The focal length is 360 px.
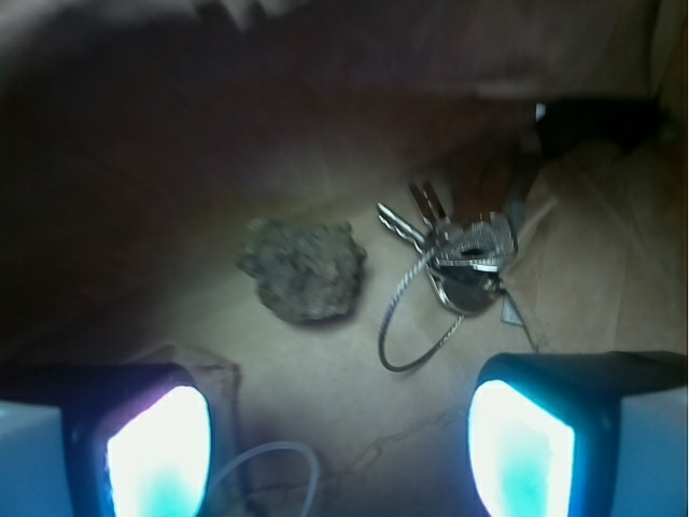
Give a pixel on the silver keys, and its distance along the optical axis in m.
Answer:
(465, 251), 0.113 m

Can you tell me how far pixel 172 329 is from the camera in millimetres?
121

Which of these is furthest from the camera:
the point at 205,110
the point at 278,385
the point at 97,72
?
the point at 278,385

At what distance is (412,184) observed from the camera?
135 mm

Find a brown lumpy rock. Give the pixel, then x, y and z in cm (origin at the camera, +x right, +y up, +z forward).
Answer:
(304, 268), at (-0.7, -0.1, 10.5)

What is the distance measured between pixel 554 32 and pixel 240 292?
11.4 centimetres

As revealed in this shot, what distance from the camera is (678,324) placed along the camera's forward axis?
10.9cm

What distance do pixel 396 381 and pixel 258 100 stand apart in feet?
0.31

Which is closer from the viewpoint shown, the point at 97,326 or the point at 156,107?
the point at 156,107

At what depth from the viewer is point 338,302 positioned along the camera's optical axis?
107mm

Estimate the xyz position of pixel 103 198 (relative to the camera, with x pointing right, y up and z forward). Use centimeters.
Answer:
(-6.1, 1.8, 9.4)

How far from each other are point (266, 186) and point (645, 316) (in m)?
0.14

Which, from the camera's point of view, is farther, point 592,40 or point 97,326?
point 97,326

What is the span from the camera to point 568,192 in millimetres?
126

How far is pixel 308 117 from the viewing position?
0.355 feet

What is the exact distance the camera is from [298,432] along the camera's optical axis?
4.30 inches

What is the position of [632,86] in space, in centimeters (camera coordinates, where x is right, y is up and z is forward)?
(7.2, 4.2, 7.5)

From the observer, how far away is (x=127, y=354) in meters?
0.12

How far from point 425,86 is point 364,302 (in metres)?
0.07
